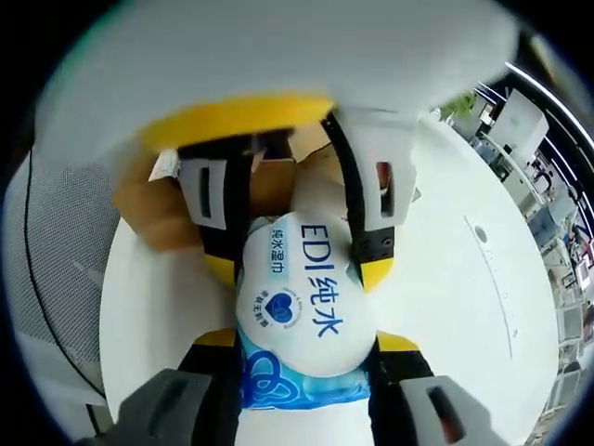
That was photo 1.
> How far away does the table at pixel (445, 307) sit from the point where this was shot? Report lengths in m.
0.181
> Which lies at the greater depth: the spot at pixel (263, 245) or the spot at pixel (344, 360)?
spot at pixel (263, 245)
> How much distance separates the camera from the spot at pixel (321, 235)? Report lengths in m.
0.127
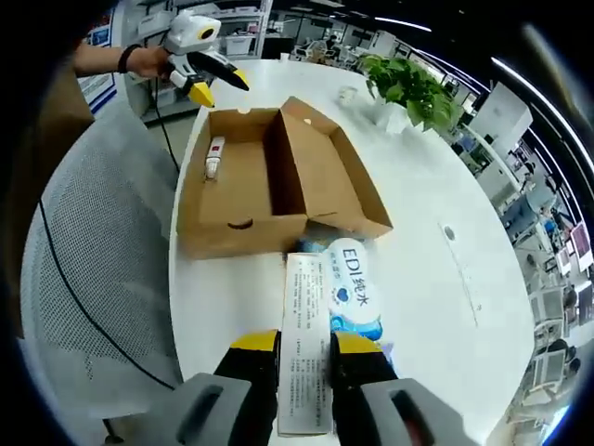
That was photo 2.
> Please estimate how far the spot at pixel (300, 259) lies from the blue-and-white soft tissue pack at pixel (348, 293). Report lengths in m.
0.108
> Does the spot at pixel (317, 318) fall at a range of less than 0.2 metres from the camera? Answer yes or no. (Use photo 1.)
Yes
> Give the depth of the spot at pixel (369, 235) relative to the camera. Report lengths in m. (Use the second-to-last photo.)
0.096
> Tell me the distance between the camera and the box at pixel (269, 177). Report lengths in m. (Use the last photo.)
0.352
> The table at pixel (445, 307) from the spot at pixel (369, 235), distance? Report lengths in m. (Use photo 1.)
0.181
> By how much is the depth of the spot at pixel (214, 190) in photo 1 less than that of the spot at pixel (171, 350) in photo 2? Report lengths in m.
0.100
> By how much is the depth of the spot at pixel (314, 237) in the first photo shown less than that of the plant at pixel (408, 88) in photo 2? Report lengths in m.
0.278
